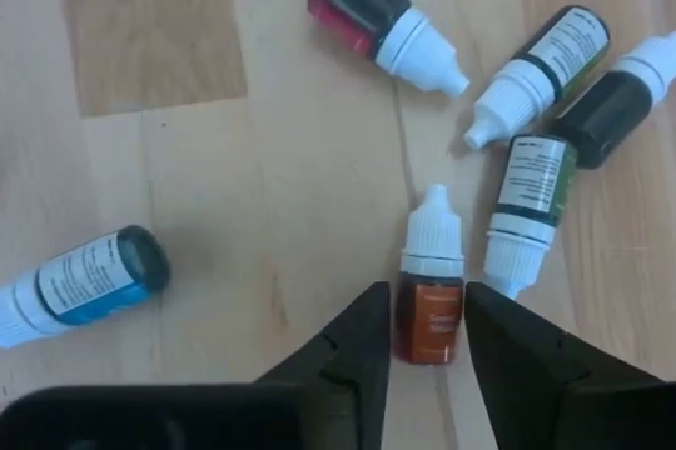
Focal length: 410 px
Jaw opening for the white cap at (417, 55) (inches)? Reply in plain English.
The real width of the white cap at (417, 55) is roughly 0.6 in.
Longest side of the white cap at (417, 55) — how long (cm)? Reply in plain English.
Judging from the image, the white cap at (417, 55) is about 2.6 cm long.
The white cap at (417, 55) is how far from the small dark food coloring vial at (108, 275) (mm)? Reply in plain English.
The real-world distance between the small dark food coloring vial at (108, 275) and the white cap at (417, 55) is approximately 95 mm.
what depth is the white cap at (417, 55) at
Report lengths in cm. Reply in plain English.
The white cap at (417, 55) lies at roughly 10.8 cm from the camera.
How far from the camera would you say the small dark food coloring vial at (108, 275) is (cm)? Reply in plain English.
The small dark food coloring vial at (108, 275) lies at roughly 9.6 cm from the camera.
